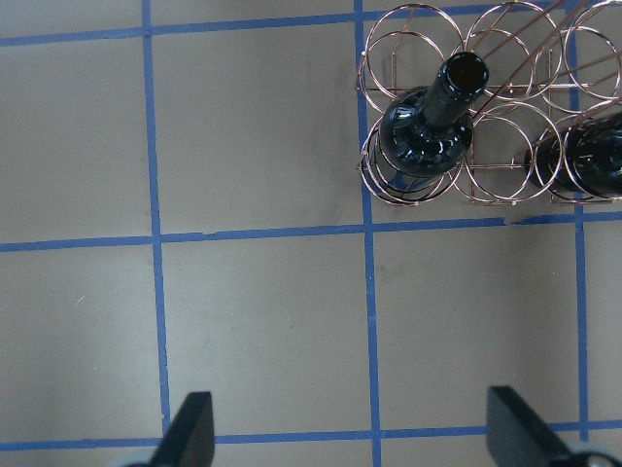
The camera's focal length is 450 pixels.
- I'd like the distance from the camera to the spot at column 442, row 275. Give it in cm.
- around 51.1 cm
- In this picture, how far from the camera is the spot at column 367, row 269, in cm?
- around 51.4 cm
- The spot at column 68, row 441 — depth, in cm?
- around 53.1 cm
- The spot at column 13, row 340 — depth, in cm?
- around 52.9 cm
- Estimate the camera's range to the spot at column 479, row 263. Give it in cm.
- around 51.0 cm
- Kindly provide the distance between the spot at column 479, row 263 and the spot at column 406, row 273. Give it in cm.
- around 8.3 cm
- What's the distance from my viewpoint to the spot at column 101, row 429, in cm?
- around 52.9 cm
